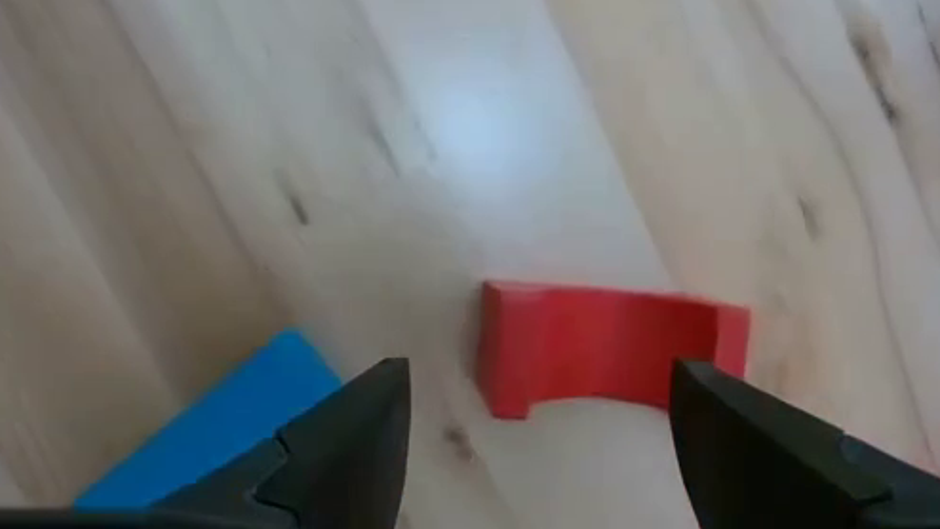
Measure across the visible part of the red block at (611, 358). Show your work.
Physical size ≈ 2.9 cm
Opposite edges: (609, 398), (616, 290)
Apparent size = √((616 - 609)² + (398 - 290)²) = 108 px
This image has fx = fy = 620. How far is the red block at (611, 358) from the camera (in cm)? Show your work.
Distance from the camera = focal length · physical size / apparent size = 620 · 2.9 / 108 = 16.6 cm
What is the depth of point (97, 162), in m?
0.150
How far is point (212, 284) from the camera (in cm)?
15.6
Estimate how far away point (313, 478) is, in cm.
6.5
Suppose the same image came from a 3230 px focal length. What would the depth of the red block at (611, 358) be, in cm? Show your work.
Distance from the camera = focal length · physical size / apparent size = 3230 · 2.9 / 108 = 86.7 cm
